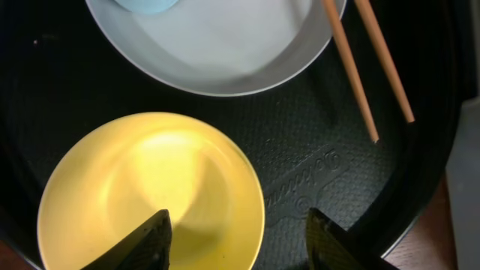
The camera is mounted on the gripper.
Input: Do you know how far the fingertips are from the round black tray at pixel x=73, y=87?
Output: I estimate 15.8 cm.
